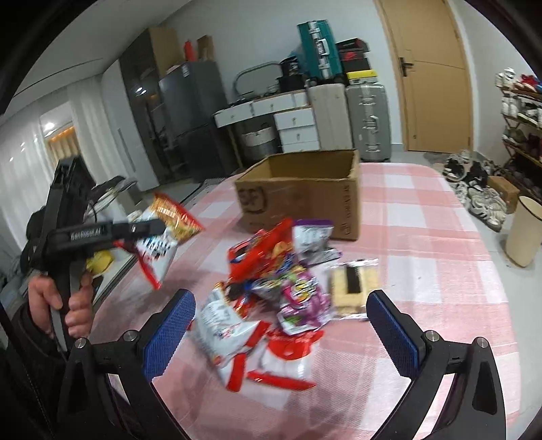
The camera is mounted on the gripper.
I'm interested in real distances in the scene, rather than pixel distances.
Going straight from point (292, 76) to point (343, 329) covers 1963 millimetres.
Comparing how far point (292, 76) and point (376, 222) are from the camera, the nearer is point (376, 222).
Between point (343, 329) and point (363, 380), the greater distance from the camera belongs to point (343, 329).
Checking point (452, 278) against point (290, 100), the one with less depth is point (452, 278).
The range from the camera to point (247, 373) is 170 millimetres.
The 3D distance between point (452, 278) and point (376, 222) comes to 165 millimetres.
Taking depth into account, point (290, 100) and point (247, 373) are 1943 millimetres apart.
